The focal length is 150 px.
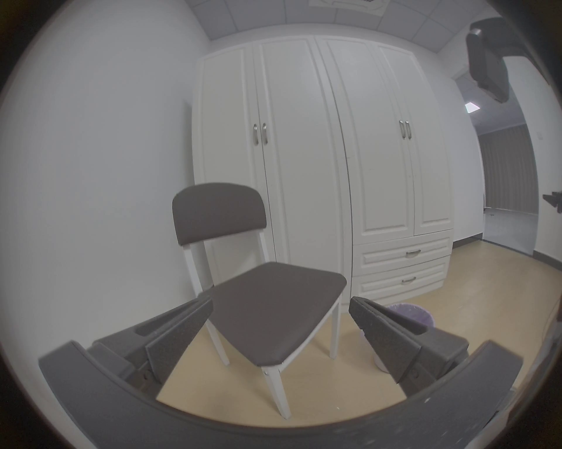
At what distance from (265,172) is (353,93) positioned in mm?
655

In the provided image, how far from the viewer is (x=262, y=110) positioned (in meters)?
0.66

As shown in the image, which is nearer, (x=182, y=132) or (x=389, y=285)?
(x=389, y=285)

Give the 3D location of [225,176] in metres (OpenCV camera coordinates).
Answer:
(-0.283, -0.248, 0.727)

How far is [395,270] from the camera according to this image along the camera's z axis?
73.5cm

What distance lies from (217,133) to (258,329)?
867 mm

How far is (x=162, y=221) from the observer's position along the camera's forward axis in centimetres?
71.8

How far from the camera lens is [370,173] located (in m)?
0.67

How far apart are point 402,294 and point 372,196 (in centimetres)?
68.3

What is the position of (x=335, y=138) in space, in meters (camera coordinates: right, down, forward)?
(0.268, -0.426, 0.654)

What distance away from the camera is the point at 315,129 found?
0.66 metres

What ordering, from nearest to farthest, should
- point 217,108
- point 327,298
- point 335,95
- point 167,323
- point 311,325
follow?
point 167,323 < point 311,325 < point 327,298 < point 335,95 < point 217,108

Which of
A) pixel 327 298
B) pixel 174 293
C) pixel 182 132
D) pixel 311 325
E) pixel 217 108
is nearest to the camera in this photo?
pixel 311 325

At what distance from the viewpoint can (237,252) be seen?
2.557 feet

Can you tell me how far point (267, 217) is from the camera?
29.18 inches

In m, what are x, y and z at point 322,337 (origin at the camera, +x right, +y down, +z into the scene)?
(0.218, 0.583, 0.664)

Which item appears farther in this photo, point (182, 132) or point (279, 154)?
point (182, 132)

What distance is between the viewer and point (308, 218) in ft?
2.39

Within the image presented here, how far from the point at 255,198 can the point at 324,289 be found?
1.519ft

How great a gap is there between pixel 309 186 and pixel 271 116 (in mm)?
407

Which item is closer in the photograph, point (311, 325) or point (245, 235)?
point (311, 325)

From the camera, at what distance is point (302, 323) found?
292 mm

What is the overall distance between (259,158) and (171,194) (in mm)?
587
